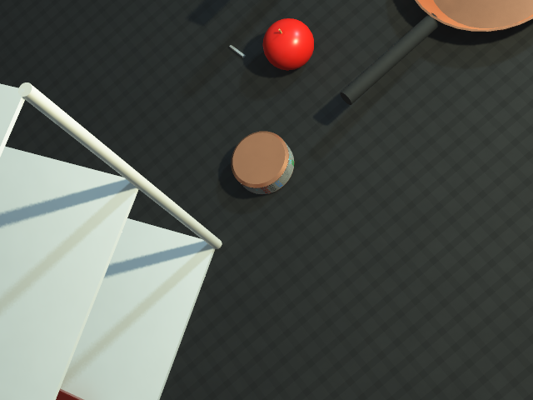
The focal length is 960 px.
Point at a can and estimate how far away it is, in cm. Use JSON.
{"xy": [262, 162], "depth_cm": 133.7}
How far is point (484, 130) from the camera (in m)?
1.29
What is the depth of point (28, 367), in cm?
109.3
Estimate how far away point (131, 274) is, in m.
1.38
